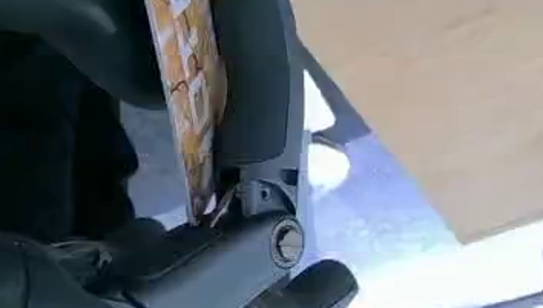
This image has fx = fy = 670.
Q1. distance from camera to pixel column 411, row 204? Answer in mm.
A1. ~2160 millimeters.

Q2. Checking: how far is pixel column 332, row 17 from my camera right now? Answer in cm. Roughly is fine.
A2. ~33 centimeters.

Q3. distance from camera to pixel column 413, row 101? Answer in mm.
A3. ~408 millimeters.

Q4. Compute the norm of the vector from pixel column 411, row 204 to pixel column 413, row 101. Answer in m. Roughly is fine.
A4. ~1.80 meters.

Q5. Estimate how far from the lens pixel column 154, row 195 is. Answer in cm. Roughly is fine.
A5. ~181 centimeters.

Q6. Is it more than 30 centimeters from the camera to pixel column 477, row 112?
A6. Yes.

